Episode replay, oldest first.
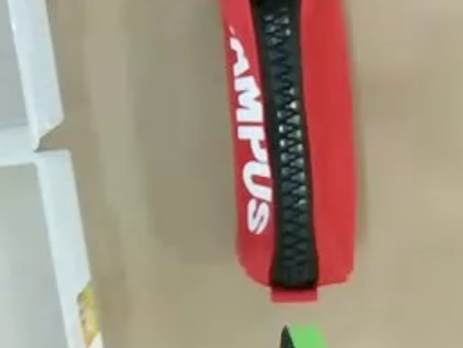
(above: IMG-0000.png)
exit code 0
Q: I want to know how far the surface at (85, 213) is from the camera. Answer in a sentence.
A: The depth of the surface at (85, 213) is 0.487 m.
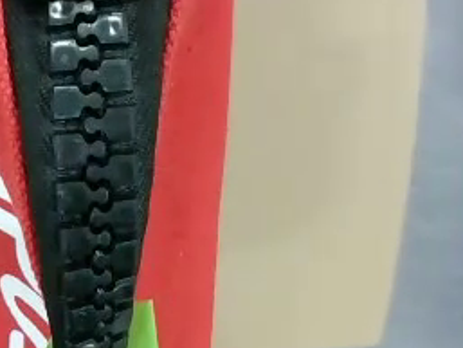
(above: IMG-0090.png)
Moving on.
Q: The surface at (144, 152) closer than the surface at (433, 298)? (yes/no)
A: Yes
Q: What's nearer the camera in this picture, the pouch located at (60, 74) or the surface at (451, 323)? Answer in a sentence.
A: In this photo, of the pouch located at (60, 74) and the surface at (451, 323), the one closer to the camera is the pouch located at (60, 74).
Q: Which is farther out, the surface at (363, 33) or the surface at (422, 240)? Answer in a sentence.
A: Of the surface at (363, 33) and the surface at (422, 240), the one with the larger depth is the surface at (422, 240).
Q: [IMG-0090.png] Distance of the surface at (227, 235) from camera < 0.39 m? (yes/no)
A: No
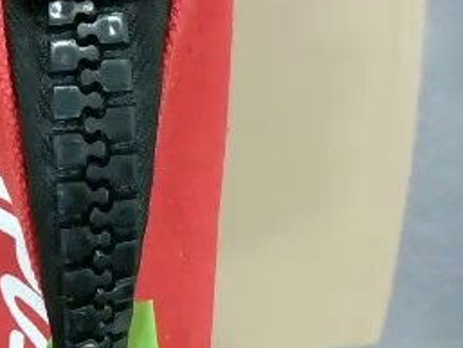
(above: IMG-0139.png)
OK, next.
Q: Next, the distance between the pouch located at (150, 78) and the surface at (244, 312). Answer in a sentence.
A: distance from the pouch located at (150, 78) to the surface at (244, 312) is roughly 0.563 m
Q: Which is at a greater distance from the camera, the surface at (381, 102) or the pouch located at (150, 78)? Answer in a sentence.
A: Of the surface at (381, 102) and the pouch located at (150, 78), the one sitting further away is the surface at (381, 102).
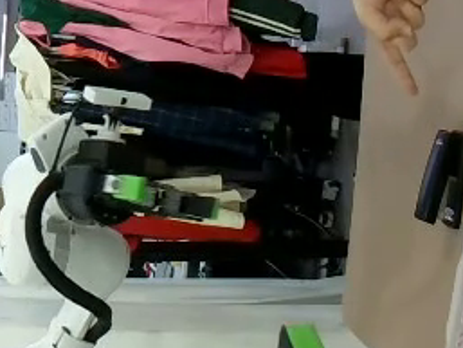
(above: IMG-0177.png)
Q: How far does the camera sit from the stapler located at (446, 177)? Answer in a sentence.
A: From the lens, the stapler located at (446, 177) is about 0.775 m away.
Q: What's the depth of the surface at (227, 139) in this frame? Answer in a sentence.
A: The camera's distance to the surface at (227, 139) comes out to 1.971 m.
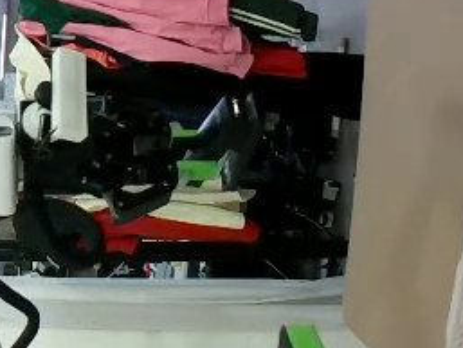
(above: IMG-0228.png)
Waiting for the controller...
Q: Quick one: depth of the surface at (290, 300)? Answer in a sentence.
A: The camera's distance to the surface at (290, 300) comes out to 2.340 m.
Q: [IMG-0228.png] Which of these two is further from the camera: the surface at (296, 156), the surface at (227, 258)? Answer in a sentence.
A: For the surface at (296, 156) versus the surface at (227, 258), the deeper object is the surface at (296, 156).
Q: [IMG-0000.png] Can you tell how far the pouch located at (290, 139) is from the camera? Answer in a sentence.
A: The camera sees the pouch located at (290, 139) at a depth of 0.352 m.
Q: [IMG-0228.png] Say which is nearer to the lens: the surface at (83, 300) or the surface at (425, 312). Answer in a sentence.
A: Checking the surface at (83, 300) against the surface at (425, 312), the one with less depth is the surface at (425, 312).
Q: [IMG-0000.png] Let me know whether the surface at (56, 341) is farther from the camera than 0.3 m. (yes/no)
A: Yes
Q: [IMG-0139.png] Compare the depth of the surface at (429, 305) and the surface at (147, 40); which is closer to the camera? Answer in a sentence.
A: Of the surface at (429, 305) and the surface at (147, 40), nearest the camera position is the surface at (147, 40).
